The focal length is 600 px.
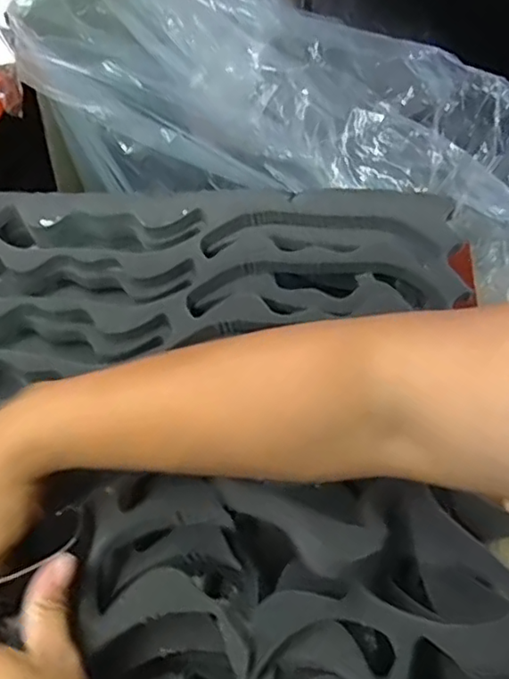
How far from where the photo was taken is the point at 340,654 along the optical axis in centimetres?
35.7

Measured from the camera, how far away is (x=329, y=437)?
0.312 meters

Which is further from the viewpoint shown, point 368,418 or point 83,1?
point 83,1

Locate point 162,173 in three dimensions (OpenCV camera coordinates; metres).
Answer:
(-0.096, -0.174, 0.621)

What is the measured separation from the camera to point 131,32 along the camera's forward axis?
0.590 m

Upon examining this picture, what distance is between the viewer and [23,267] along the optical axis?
556 mm

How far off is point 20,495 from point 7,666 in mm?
80

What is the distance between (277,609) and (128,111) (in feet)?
1.461

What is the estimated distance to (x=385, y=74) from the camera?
0.627 meters

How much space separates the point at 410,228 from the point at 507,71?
2.340 m

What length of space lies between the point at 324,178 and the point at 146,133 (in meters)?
0.207

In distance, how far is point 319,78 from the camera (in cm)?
63.1

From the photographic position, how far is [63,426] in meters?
0.338

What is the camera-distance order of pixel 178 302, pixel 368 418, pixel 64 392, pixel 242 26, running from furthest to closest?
pixel 242 26 → pixel 178 302 → pixel 64 392 → pixel 368 418

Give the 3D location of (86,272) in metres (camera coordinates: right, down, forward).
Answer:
(-0.153, -0.063, 0.560)

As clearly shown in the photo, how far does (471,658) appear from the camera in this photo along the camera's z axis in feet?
1.064

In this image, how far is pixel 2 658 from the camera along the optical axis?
31.8cm

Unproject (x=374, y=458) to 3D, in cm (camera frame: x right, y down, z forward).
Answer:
(6.2, 6.0, 31.0)

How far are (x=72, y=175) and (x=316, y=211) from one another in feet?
1.026

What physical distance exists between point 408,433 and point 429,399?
22 millimetres

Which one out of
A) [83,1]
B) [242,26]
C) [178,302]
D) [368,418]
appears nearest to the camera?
[368,418]

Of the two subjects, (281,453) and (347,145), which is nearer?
(281,453)

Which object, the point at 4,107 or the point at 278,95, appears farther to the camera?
the point at 278,95
